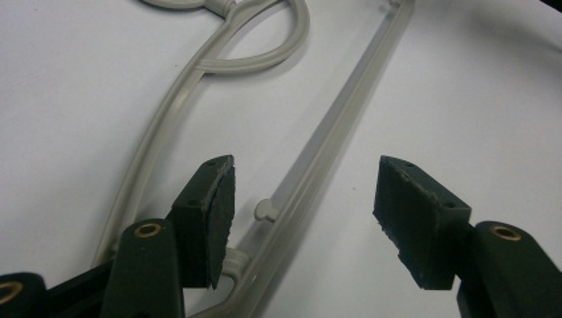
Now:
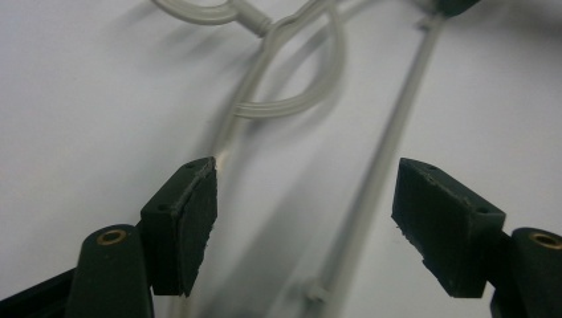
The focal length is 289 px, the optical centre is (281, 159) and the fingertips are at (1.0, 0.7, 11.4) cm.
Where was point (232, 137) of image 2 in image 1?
[194, 85]
